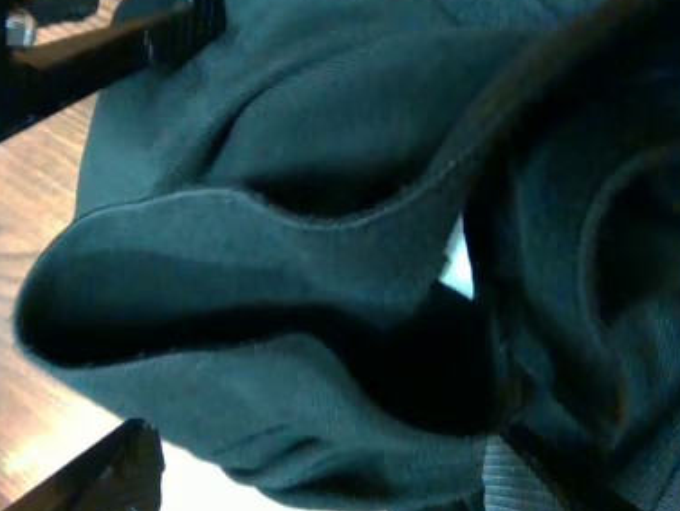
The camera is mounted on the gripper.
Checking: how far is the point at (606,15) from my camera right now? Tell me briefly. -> About 5.0 inches.
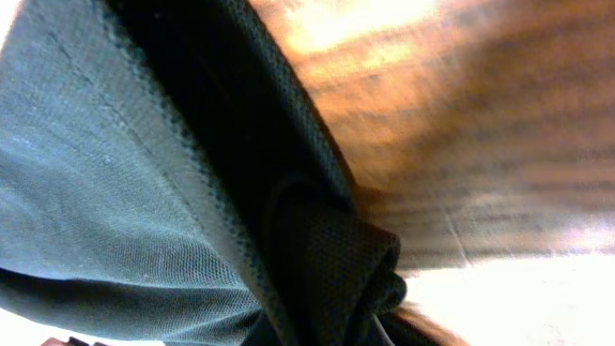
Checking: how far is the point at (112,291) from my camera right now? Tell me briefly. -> About 6.2 inches.
